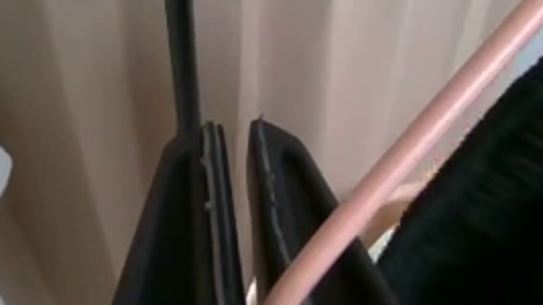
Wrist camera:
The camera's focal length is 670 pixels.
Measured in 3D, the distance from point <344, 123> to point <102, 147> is five hundred three millimetres.
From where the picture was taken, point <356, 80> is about one thousand one hundred eighteen millimetres away.
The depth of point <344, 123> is one thousand one hundred eighty-one millimetres.
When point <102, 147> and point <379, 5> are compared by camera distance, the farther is point <379, 5>.
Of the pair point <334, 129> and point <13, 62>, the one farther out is point <334, 129>.
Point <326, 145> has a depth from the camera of one thousand one hundred eighty-five millimetres.
